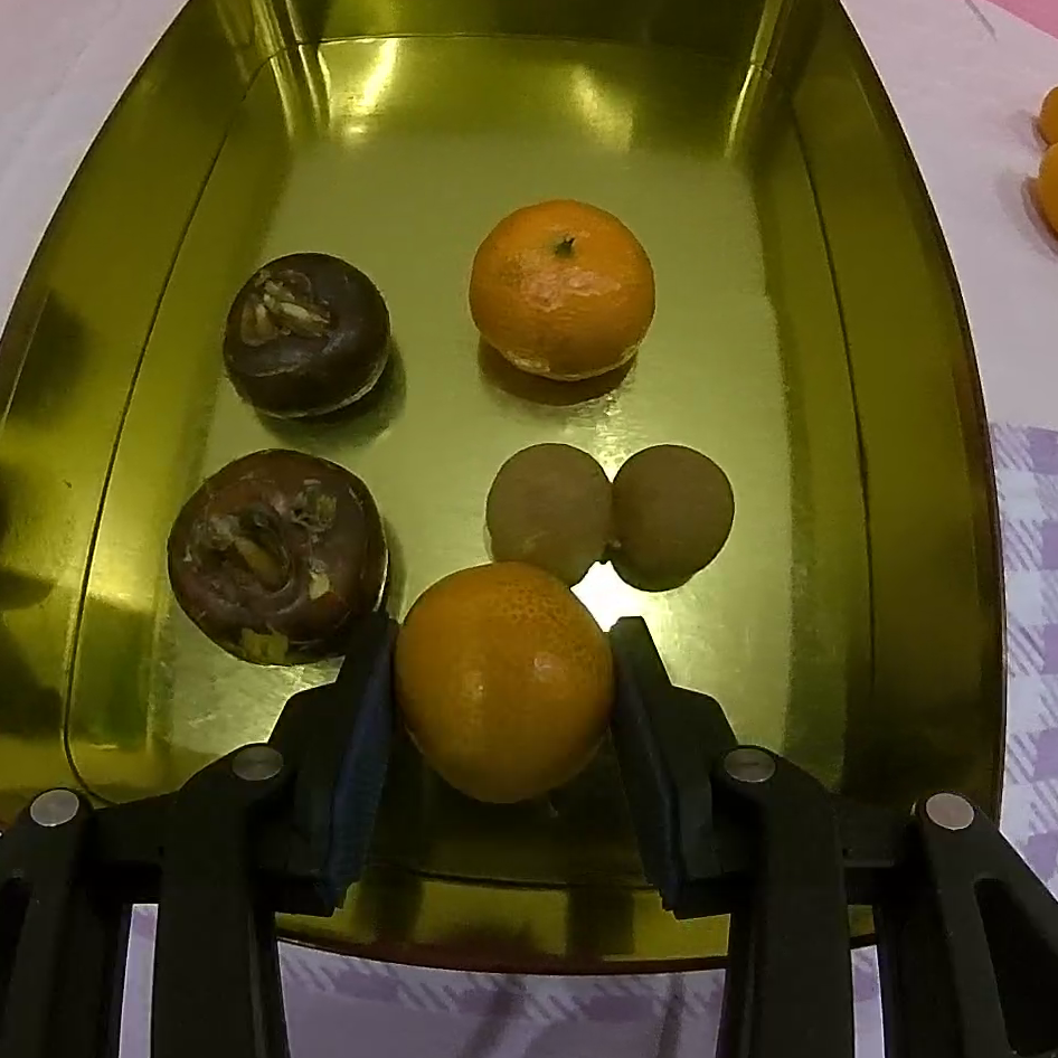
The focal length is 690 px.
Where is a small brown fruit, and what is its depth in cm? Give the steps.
Location: (549, 511)
Opposite edges: (491, 488), (609, 529)
Apparent span = √((609 - 491)² + (529 - 488)²) = 125 px
True span ≈ 2.2 cm
Depth = focal length × true span / apparent span = 690 × 2.2 / 125 = 12.1 cm
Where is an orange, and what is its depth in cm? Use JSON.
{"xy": [506, 673], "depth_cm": 9.4}
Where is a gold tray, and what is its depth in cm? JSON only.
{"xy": [362, 87], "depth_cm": 18.8}
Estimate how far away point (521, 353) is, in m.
0.134
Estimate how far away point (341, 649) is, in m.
0.121
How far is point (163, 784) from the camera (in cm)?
12.1
